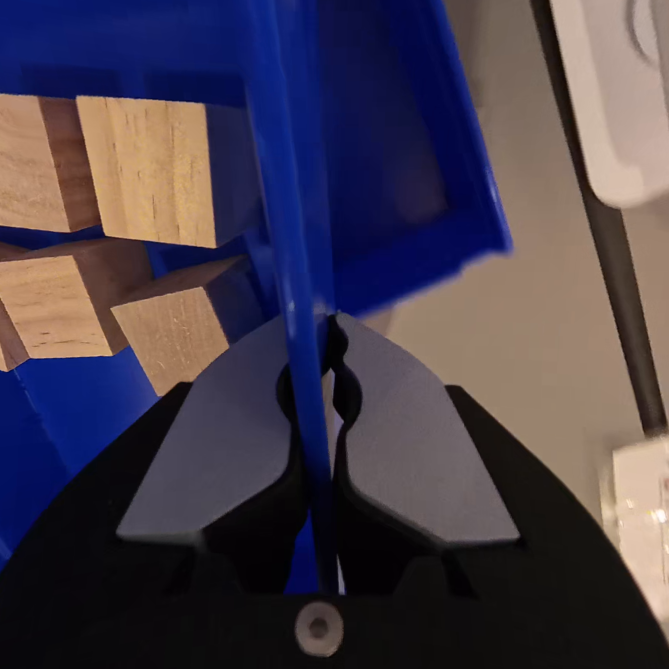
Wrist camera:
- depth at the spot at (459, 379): 41 cm.
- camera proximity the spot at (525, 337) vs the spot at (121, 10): The spot at (121, 10).
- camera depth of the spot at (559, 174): 33 cm.
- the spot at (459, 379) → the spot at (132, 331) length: 33 cm.
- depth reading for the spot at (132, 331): 14 cm.
